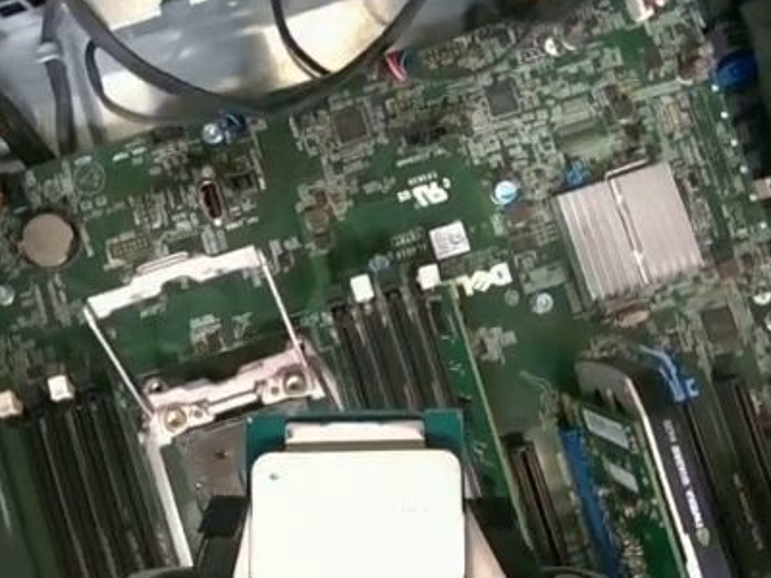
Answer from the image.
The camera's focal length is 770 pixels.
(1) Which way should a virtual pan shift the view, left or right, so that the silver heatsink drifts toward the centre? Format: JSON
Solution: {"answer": "right"}
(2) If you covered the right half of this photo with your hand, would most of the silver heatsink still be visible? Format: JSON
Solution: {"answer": "no"}
